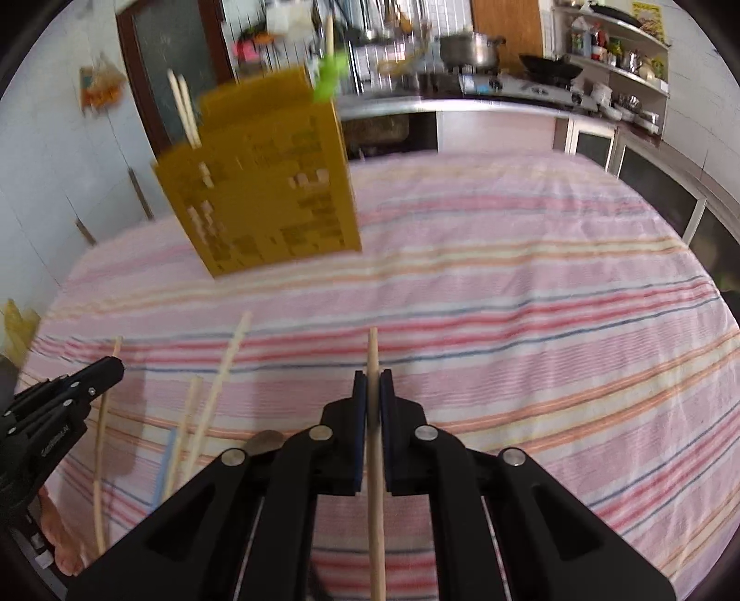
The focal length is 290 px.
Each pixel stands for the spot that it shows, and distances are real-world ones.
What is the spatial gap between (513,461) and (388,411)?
0.139 ft

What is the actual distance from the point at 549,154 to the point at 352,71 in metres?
1.110

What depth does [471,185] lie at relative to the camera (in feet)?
0.936

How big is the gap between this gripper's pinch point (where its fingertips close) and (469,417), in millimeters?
57

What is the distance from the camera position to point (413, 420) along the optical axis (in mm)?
82

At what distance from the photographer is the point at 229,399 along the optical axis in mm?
161

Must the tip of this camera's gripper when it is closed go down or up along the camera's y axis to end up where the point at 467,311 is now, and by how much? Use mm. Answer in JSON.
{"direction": "up", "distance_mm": 31}

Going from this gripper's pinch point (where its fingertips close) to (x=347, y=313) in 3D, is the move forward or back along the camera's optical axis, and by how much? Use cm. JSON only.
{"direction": "forward", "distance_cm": 6.5}

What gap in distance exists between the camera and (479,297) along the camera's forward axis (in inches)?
7.33

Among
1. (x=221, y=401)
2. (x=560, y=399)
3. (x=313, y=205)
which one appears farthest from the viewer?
(x=313, y=205)

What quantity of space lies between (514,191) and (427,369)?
237mm

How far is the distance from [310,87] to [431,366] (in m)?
0.249

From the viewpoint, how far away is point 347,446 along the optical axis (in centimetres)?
7.1

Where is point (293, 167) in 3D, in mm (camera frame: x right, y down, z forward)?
(-56, -99, 185)

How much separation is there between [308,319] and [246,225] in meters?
0.098

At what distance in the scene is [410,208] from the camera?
0.270 m

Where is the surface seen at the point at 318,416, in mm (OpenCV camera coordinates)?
(-30, 63, 149)

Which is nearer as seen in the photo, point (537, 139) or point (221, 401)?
point (221, 401)

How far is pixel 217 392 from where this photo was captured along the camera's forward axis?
0.164 meters

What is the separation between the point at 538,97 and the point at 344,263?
3.752 ft

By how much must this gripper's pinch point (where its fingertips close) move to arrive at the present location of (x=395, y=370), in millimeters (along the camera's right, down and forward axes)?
(13, 2, 33)

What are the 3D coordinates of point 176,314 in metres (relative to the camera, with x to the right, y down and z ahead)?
(-0.182, 0.010, 0.222)

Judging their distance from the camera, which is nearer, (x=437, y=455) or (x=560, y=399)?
(x=437, y=455)

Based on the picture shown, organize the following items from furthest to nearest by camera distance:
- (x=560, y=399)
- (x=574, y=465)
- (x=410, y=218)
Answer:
(x=410, y=218), (x=560, y=399), (x=574, y=465)

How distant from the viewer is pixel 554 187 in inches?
10.76

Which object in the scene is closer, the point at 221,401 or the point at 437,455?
the point at 437,455

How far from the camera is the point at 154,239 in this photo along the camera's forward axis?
336 mm
